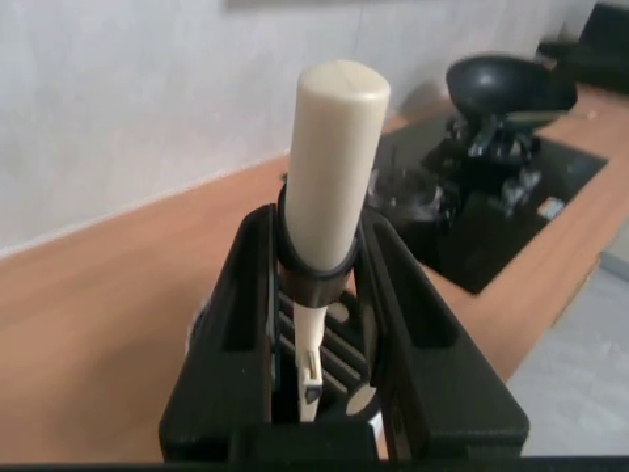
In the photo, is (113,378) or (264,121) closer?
(113,378)

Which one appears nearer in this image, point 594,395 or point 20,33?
point 20,33

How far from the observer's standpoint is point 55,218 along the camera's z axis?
25.57 inches

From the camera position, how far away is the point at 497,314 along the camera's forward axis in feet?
2.04

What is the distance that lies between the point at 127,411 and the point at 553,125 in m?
1.29

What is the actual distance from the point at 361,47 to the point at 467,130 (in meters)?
0.33

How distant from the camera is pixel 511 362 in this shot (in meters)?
0.55

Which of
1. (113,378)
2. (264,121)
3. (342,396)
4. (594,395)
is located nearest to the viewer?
(342,396)

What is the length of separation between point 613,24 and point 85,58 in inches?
70.57

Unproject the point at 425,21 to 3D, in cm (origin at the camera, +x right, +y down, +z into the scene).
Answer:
(27.2, -53.2, 108.1)

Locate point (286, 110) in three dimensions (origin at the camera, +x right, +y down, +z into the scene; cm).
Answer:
(-6.1, -26.3, 89.9)

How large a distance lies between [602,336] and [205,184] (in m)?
1.87

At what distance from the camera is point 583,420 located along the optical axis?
1.57 meters

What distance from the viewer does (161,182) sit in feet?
2.55

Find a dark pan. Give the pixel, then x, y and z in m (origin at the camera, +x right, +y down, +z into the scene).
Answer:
(499, 85), at (0.461, -0.375, 1.101)

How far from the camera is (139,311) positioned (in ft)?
1.78

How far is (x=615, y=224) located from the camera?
87.1 cm

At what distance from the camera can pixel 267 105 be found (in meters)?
0.87
